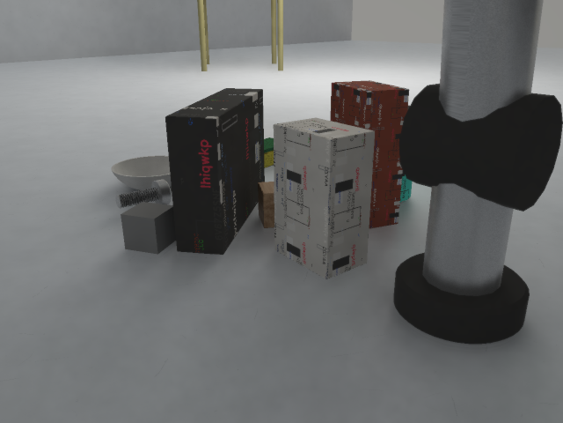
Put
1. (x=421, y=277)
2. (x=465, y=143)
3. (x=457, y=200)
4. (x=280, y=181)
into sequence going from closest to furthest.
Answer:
1. (x=465, y=143)
2. (x=457, y=200)
3. (x=421, y=277)
4. (x=280, y=181)

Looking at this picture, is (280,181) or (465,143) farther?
(280,181)

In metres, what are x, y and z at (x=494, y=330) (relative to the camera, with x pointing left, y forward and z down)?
(-0.181, 0.424, 0.100)

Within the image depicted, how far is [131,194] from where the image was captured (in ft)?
2.364

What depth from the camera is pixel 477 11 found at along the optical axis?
0.356 meters

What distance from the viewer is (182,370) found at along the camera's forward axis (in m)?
0.405

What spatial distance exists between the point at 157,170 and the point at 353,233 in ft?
1.491

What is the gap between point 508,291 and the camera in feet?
1.465

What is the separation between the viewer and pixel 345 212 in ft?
1.731

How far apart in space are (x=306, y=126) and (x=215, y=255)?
18.6 centimetres

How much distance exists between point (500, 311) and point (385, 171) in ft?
0.878

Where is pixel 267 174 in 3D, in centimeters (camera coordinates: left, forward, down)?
(2.4, 89.6, -6.5)

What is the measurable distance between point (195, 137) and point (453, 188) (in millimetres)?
279

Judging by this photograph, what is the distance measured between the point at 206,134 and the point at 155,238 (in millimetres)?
140

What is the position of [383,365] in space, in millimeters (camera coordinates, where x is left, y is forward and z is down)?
(-82, 408, 124)

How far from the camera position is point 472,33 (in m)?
0.363

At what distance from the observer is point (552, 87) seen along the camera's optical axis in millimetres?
1964

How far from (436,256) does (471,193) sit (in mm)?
69

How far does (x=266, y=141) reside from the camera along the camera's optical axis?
98.3 centimetres

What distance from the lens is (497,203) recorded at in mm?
405

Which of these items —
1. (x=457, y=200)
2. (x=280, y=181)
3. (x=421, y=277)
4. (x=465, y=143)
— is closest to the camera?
(x=465, y=143)

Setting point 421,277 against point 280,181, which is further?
point 280,181
